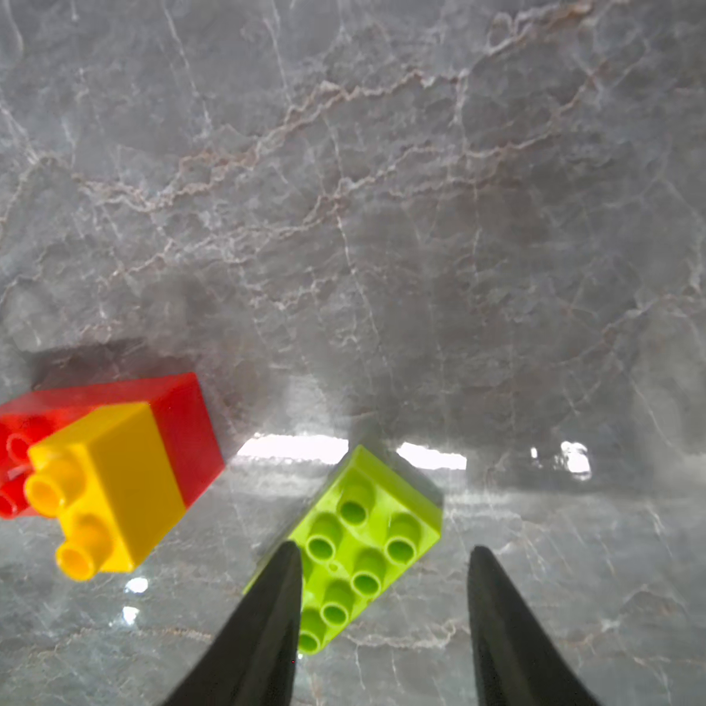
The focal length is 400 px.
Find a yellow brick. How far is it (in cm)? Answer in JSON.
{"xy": [102, 483], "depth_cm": 8.7}
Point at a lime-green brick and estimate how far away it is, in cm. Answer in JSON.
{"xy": [368, 528], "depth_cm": 11.0}
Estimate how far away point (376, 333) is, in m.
0.10
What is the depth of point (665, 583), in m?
0.11
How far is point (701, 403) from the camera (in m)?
0.10
